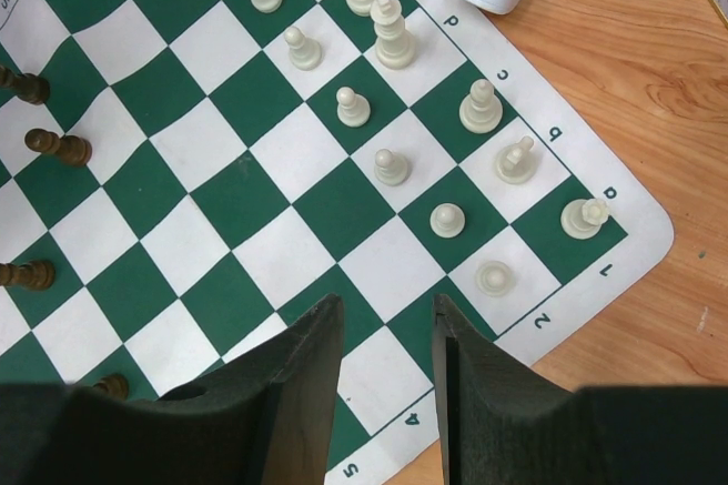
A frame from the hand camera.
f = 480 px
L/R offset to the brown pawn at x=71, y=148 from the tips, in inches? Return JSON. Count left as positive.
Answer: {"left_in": 6.4}
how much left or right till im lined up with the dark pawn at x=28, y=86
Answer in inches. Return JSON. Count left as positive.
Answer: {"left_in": 7.5}
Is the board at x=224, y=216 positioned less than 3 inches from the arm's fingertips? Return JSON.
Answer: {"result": false}
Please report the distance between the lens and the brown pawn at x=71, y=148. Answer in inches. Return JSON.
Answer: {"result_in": 9.4}
